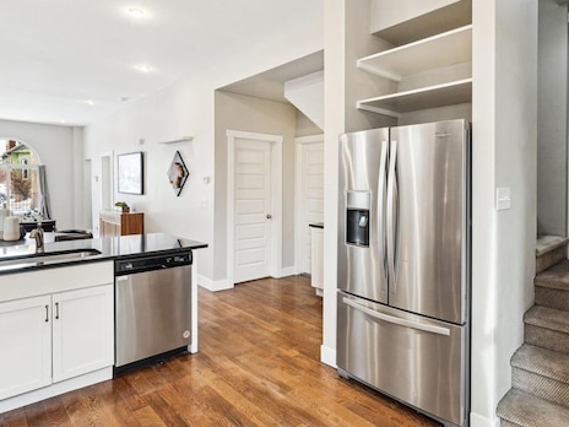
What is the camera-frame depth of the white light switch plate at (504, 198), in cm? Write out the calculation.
Edge pixels: (503, 187), (503, 210)
Real size parallel to the image plane ≈ 12.7 cm
Size in pixels = 210 − 187 = 23 px
Focal length ≈ 380 px
Distance = focal length × real size / size in pixels = 380 × 12.7 / 23 = 209.8 cm
